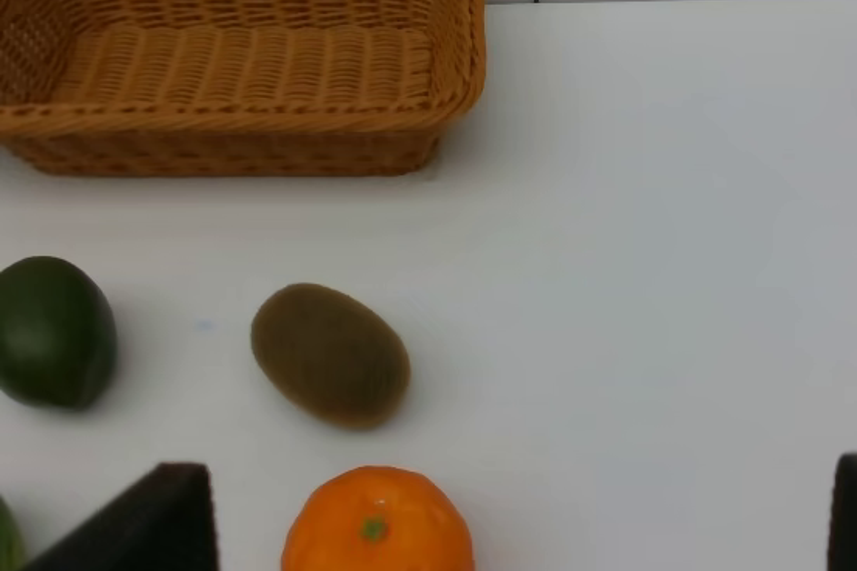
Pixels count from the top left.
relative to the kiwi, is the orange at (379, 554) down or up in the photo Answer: down
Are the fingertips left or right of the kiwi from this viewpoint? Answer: right
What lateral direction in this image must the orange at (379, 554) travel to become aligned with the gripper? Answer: right
